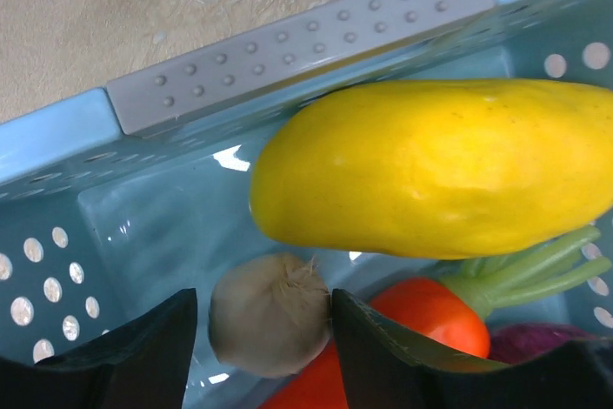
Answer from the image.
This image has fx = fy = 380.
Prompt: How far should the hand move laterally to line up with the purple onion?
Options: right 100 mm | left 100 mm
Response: right 100 mm

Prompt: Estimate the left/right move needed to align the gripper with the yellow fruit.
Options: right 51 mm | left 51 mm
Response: right 51 mm

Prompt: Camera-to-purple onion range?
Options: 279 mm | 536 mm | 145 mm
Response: 145 mm

